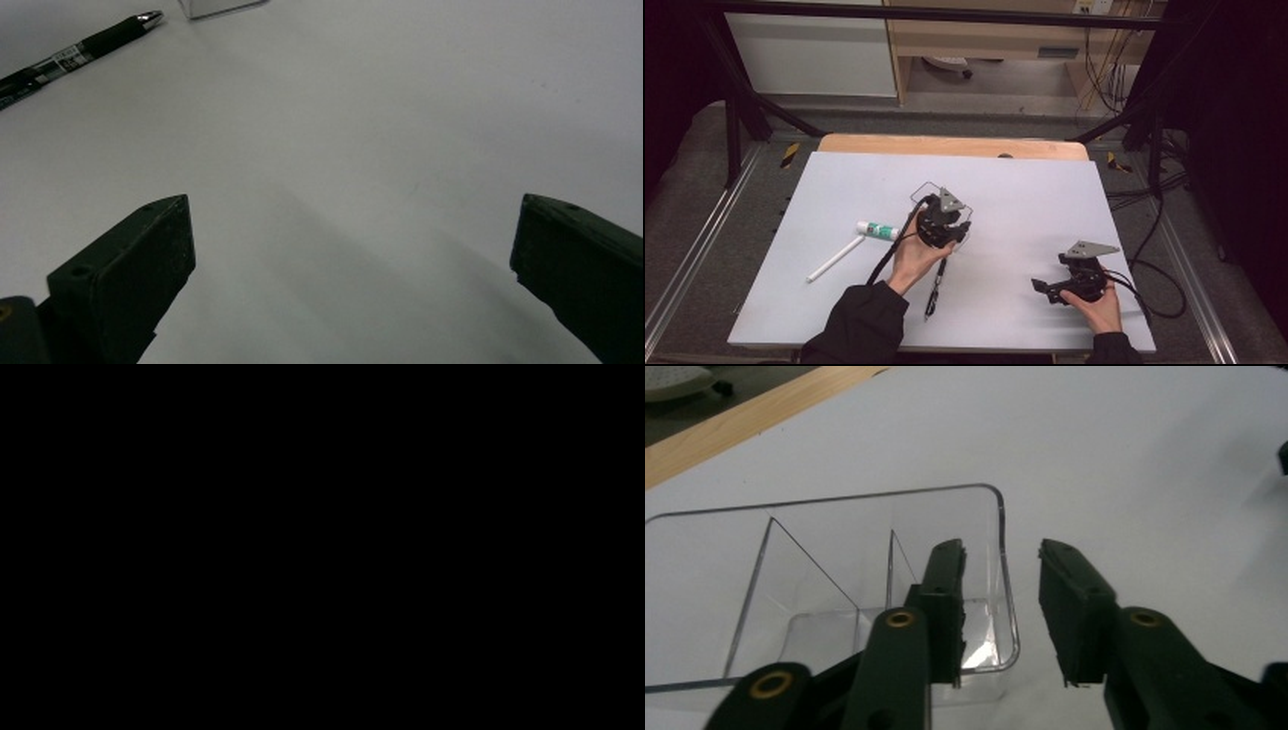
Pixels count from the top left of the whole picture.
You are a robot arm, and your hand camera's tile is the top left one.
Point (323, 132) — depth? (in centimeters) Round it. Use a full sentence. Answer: Relative to the camera, point (323, 132) sits at a depth of 16 centimeters.
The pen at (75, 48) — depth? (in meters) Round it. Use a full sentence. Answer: Along the camera's viewing axis, the pen at (75, 48) is 0.21 meters out.
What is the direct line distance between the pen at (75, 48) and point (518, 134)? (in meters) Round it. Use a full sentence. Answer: The distance separating the pen at (75, 48) and point (518, 134) is roughly 0.26 meters.
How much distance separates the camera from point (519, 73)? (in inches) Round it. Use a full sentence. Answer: Seen from the camera, point (519, 73) lies at a depth of 6 inches.
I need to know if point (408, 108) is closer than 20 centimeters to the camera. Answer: Yes
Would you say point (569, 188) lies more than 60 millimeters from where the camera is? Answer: Yes
